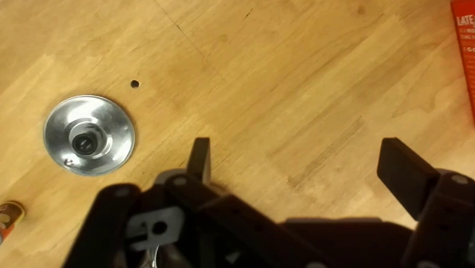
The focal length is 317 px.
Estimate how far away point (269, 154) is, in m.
0.412
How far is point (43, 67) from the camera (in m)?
0.337
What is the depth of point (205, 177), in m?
0.126
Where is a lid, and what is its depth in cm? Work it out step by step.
Location: (112, 129)
Opposite edges: (89, 95), (89, 176)
Size in the image = 176 - 95 = 81 px
Real size: about 9.4 cm
Distance = focal length * real size / size in the image = 317 * 9.4 / 81 = 36.8 cm
